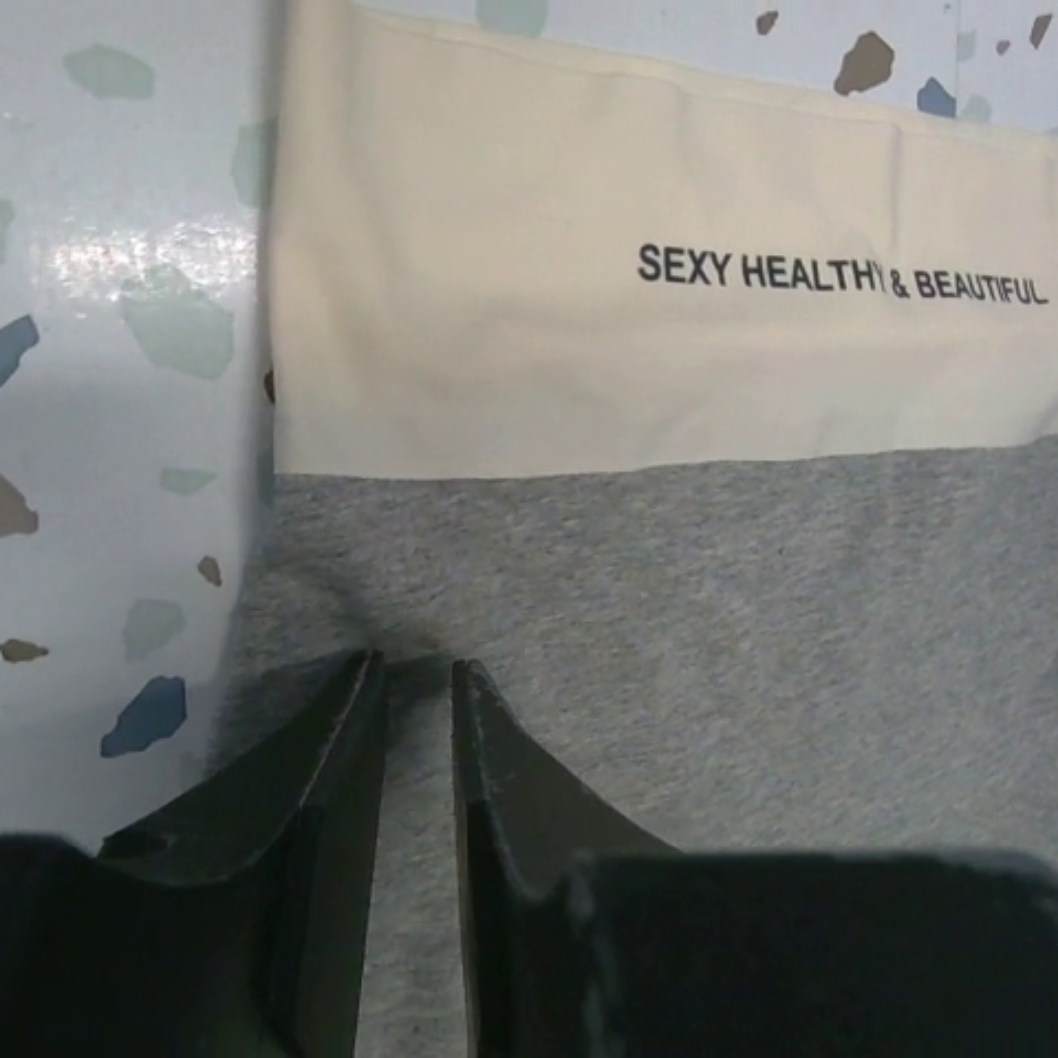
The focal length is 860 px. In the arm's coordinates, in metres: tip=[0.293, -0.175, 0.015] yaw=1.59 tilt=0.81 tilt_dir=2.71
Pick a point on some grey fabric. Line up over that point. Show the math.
Grey fabric: at (882, 651)
Going straight down, the gripper lands at: (401, 667)
Offset right in the picture ≈ 0.128 m
Offset up in the picture ≈ -0.011 m
Picture right, in the arm's axes = (cos(yaw), sin(yaw)) = (cos(1.59), sin(1.59)) = (-0.019, 1.000)
Picture up, in the arm's axes = (-sin(yaw), cos(yaw)) = (-1.000, -0.019)
Move = offset right × picture right + offset up × picture up = 0.128 × (-0.019, 1.000) + (-0.011) × (-1.000, -0.019) = (0.009, 0.128) m
New position = tip + move = (0.293, -0.175) + (0.009, 0.128) = (0.302, -0.047) m
Distance to move = √(0.009² + 0.128²) = 0.128 m
Lined up already (within 0.02 m)? 0.128 ≥ 0.02, so no
